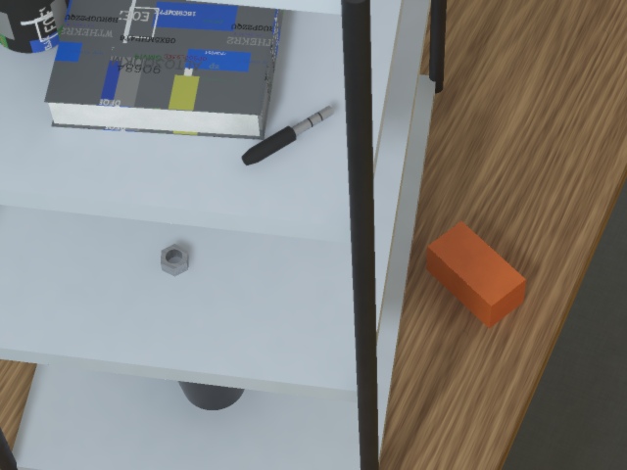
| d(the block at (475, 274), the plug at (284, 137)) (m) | 0.4 |
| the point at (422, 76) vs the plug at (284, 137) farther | point at (422, 76) |
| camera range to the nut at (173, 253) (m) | 1.2 |
